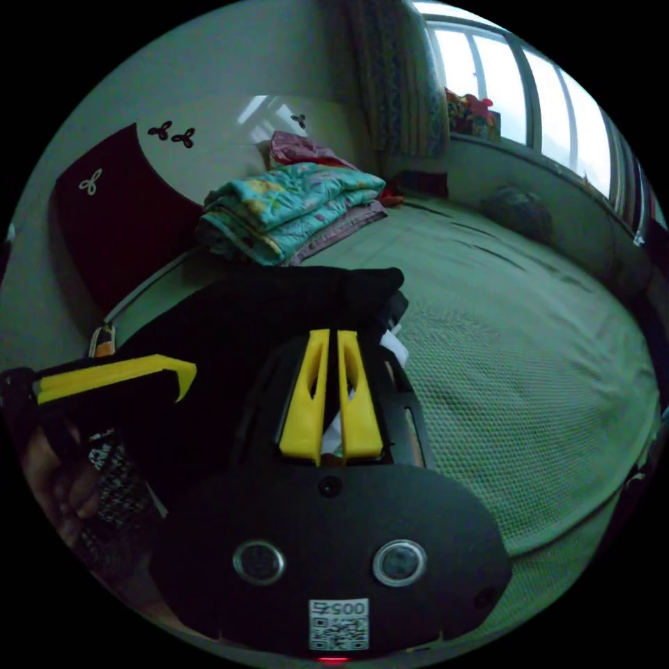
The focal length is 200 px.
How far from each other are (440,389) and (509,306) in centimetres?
28.9

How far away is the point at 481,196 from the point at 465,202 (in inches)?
4.53

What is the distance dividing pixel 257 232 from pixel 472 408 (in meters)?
0.508

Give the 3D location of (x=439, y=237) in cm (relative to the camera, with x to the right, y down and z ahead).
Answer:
(34.1, -33.7, 54.4)

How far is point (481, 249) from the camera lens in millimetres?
491

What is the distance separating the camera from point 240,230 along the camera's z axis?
382mm

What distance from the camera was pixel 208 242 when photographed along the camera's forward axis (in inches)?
17.10

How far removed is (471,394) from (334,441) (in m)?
0.181

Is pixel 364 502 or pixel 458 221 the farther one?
pixel 458 221

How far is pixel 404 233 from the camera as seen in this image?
570 mm

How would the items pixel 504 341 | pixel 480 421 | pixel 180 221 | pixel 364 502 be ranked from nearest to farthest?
1. pixel 364 502
2. pixel 480 421
3. pixel 504 341
4. pixel 180 221

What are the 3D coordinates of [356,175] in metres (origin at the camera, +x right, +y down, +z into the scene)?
(0.065, -0.528, 0.499)

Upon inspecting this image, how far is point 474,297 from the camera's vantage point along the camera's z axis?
0.336 metres

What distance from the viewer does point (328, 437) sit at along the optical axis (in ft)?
0.597

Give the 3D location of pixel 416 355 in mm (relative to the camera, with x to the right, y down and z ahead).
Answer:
(111, 22, 257)

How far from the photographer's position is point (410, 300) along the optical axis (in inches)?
13.40

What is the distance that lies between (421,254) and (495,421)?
17.17 inches

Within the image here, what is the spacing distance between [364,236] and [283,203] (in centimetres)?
28.3

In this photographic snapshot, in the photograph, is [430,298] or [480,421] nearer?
[480,421]

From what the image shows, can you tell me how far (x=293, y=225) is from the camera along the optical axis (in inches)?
16.03

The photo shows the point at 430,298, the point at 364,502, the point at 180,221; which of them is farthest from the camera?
the point at 180,221

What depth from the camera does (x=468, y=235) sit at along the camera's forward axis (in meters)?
0.567

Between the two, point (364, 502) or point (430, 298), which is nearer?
point (364, 502)
